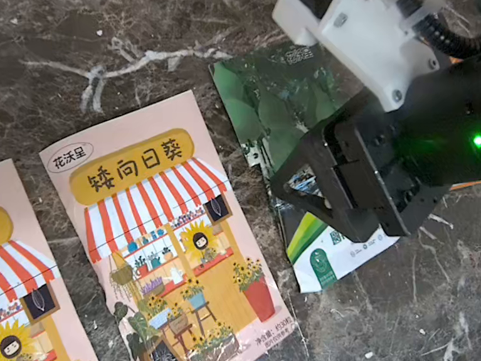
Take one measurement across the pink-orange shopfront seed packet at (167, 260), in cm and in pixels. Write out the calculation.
Real size: about 10.7 cm
Edge pixels: (103, 287), (248, 227)
Apparent size = sqrt((248 - 103)^2 + (287 - 227)^2) = 157 px
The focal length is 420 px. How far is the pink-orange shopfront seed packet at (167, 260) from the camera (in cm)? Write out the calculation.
Distance = focal length * real size / apparent size = 420 * 10.7 / 157 = 28.6 cm
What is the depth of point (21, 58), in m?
0.27
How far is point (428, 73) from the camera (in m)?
0.22
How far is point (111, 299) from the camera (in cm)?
25.2
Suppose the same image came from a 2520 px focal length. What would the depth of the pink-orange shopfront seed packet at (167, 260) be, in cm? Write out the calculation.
Distance = focal length * real size / apparent size = 2520 * 10.7 / 157 = 171.7 cm
